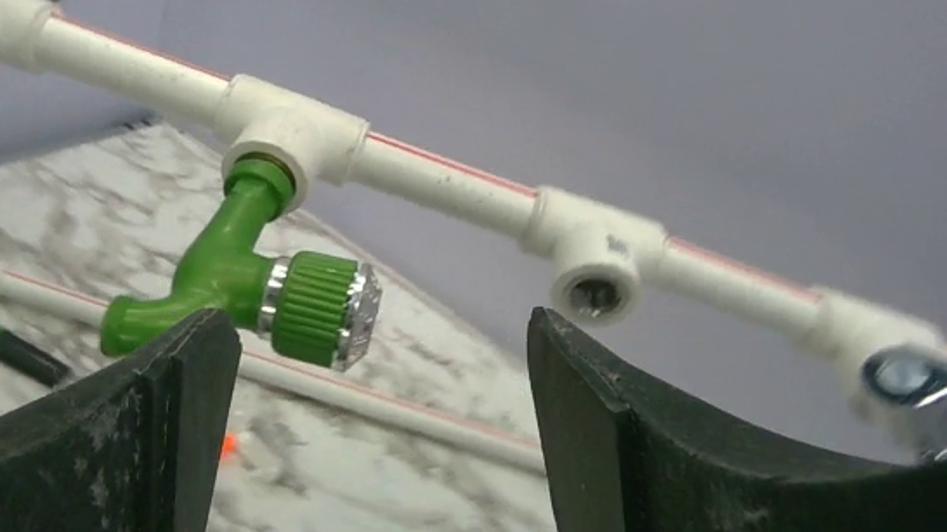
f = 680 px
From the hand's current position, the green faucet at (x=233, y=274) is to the left.
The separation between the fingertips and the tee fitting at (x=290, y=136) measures 15 cm.
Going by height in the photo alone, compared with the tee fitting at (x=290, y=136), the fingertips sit lower.
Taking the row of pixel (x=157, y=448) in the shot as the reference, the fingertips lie above it.
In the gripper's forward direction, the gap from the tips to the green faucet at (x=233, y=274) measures 5 cm.
